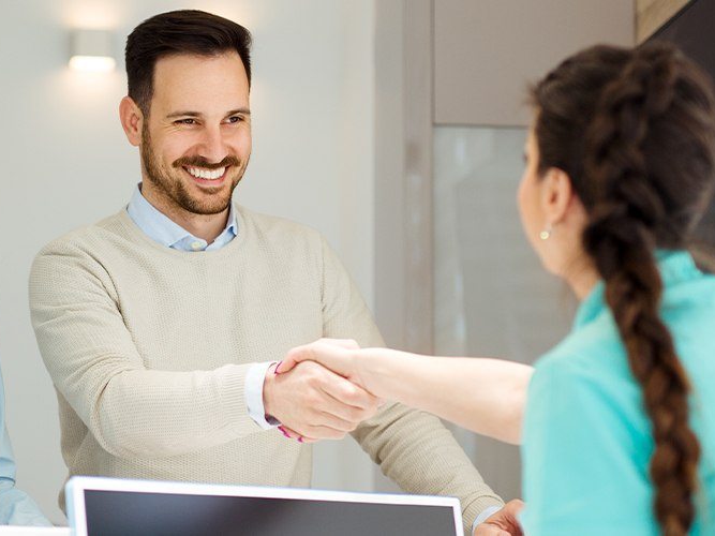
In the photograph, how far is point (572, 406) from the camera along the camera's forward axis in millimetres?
947

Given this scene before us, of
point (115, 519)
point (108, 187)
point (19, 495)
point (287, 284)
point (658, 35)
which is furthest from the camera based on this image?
point (108, 187)

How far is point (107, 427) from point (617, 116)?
1369 millimetres

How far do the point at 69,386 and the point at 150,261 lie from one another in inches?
14.8

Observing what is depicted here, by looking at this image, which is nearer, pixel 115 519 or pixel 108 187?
pixel 115 519

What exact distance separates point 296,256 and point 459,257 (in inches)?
44.6

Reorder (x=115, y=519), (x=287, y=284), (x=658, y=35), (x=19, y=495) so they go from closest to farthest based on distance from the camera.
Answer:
1. (x=115, y=519)
2. (x=19, y=495)
3. (x=287, y=284)
4. (x=658, y=35)

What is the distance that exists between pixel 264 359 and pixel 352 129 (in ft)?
4.73

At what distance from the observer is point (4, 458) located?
2.34 meters

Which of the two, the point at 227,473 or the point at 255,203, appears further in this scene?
the point at 255,203

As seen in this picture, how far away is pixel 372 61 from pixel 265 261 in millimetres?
1235

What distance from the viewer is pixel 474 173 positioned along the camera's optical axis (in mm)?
3826

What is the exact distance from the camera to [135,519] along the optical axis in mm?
1402

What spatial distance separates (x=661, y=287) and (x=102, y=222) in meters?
1.84

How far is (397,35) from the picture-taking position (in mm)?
3814

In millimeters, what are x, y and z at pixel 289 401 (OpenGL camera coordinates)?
(-98, -194, -2004)

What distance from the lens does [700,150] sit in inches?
41.6

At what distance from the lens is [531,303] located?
3.86 m

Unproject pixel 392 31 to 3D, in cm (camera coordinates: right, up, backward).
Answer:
(10, 65, -382)

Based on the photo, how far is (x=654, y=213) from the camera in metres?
1.04

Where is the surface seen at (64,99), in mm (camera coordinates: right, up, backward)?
(-816, 472, -3809)

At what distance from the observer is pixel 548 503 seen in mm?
963

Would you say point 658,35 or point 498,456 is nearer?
point 658,35
